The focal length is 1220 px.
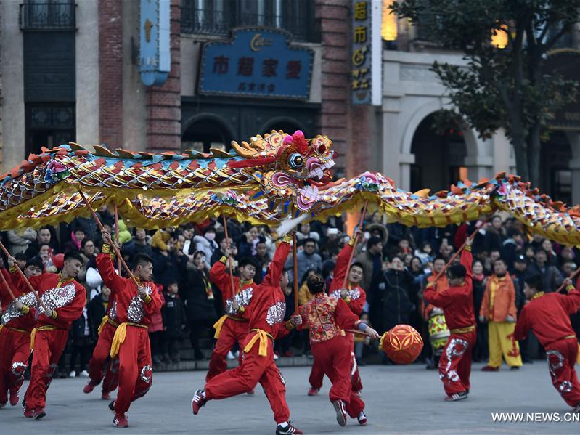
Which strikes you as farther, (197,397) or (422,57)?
(422,57)

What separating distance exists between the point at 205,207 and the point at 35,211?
1.97 m

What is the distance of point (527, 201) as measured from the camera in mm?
14241

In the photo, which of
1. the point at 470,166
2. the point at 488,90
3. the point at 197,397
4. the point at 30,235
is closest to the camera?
the point at 197,397

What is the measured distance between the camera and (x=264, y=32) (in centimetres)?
2537

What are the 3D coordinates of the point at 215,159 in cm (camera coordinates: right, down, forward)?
(-76, -60, 1254)

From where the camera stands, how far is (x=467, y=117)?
79.9ft

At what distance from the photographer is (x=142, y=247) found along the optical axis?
58.3 feet

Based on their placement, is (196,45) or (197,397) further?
(196,45)

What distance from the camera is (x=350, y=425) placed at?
13078 mm

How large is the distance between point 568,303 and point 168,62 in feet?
36.6

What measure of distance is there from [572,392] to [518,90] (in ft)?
32.5

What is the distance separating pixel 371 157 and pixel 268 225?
13396 millimetres

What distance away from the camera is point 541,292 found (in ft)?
48.7

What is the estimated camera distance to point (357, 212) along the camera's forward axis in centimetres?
2525

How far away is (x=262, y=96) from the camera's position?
84.6 ft

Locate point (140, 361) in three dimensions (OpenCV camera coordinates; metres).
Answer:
(-1.59, 1.53, 12.98)

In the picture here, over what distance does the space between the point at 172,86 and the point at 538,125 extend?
286 inches

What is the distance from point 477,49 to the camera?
22.9m

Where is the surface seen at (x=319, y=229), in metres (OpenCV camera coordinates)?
(0.51, 0.22, 21.48)

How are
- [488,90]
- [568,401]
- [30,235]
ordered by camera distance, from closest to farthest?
[568,401], [30,235], [488,90]

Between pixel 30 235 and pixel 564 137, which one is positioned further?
pixel 564 137

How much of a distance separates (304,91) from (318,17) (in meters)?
1.66
